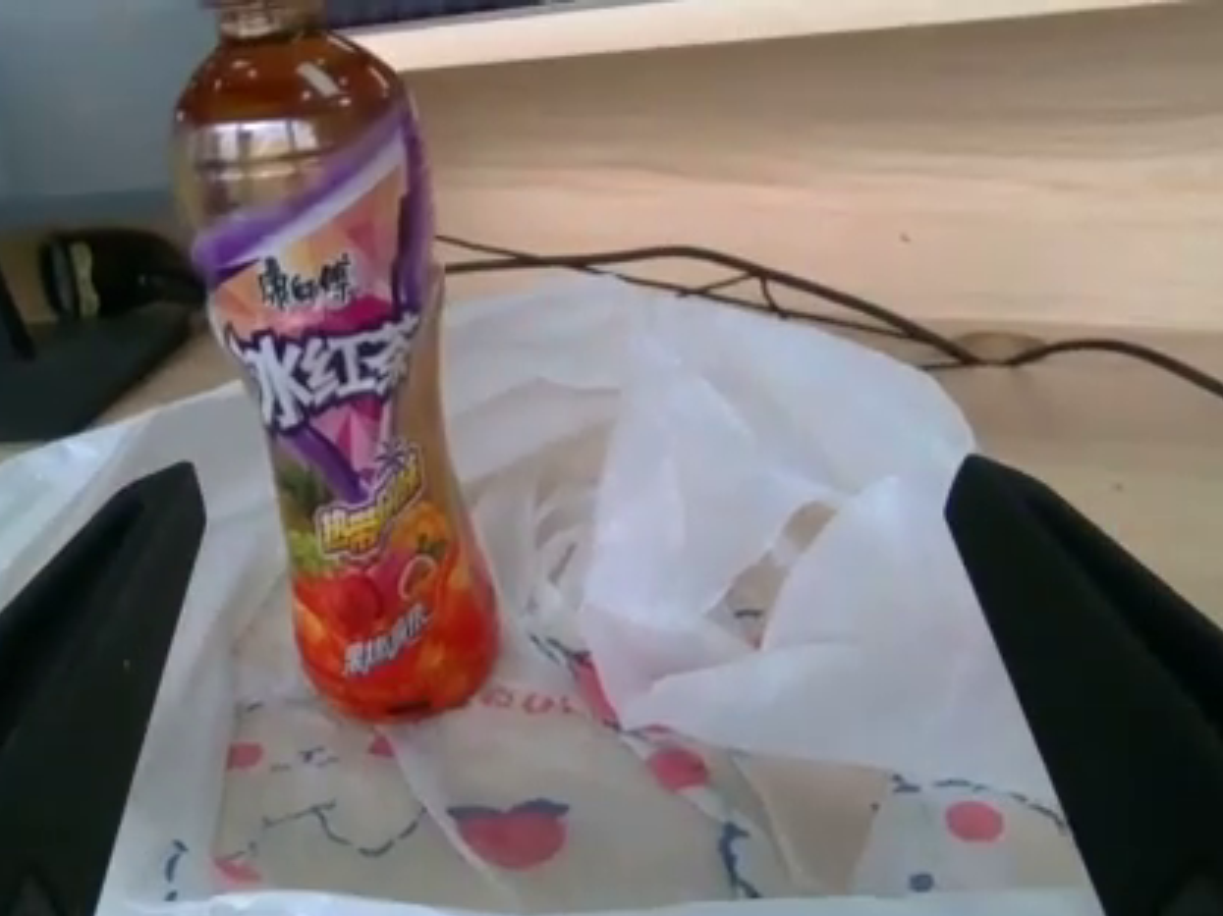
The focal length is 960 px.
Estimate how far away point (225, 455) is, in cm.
33.0
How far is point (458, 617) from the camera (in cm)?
29.0
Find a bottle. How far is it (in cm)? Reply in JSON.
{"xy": [302, 178], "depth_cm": 21.4}
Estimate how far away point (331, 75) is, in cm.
21.5
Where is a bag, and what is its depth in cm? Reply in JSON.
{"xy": [723, 823], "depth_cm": 25.1}
